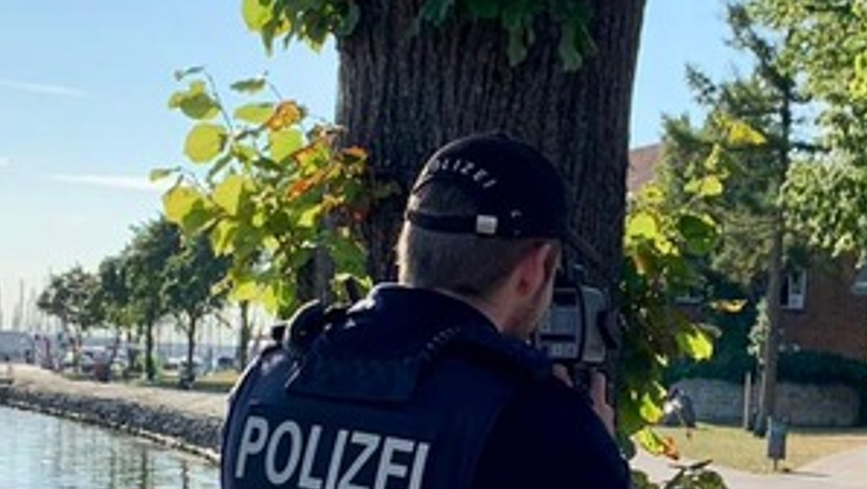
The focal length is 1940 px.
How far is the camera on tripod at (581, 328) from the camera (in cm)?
300.2
